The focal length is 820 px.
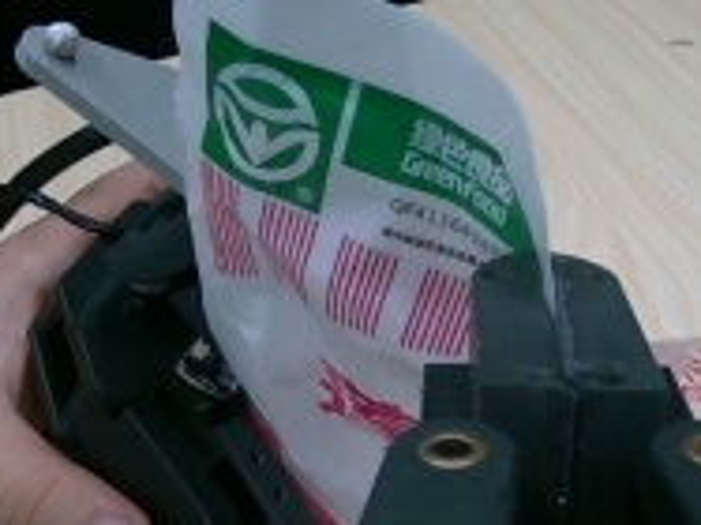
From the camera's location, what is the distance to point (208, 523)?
0.613ft

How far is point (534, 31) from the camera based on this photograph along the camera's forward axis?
0.472 metres

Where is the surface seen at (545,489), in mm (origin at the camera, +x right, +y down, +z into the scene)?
(19, 22, 78)

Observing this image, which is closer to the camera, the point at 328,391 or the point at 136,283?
the point at 328,391

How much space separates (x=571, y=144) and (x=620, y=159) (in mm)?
25

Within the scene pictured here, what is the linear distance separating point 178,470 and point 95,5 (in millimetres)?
986

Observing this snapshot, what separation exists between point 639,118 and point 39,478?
32.3 centimetres

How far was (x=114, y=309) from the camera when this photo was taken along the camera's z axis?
18.6cm

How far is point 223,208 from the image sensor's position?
144 mm

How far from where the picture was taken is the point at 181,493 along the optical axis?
0.612ft

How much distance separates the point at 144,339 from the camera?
186mm

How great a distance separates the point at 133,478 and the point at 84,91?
90mm

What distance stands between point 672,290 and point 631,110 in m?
0.129

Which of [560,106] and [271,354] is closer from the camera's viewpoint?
[271,354]

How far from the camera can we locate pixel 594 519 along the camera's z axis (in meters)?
0.077

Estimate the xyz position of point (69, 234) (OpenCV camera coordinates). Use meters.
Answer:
(-0.072, -0.007, 0.226)

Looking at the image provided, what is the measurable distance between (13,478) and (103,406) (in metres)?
0.029

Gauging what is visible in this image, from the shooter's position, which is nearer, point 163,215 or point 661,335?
point 163,215

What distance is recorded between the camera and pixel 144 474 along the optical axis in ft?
0.623

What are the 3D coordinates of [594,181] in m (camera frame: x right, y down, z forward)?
(0.114, -0.038, 0.368)

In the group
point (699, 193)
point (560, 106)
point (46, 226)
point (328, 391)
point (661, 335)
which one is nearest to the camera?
point (328, 391)

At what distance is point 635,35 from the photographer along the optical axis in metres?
0.458

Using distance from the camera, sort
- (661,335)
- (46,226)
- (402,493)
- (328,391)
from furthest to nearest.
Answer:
(661,335) → (46,226) → (328,391) → (402,493)
